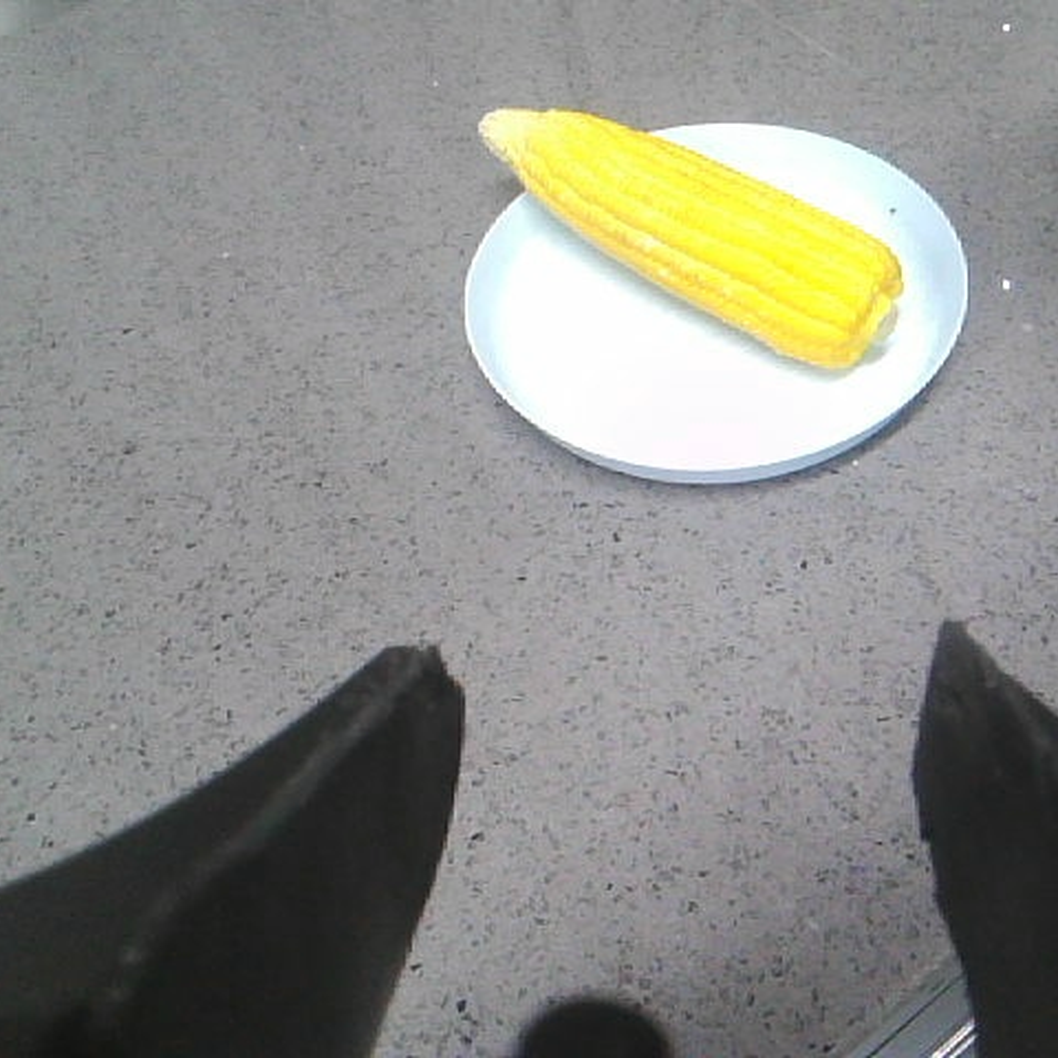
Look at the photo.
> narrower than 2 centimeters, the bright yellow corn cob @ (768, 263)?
no
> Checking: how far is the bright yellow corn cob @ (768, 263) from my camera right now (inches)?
14.5
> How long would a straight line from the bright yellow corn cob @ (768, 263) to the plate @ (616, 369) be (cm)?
6.8
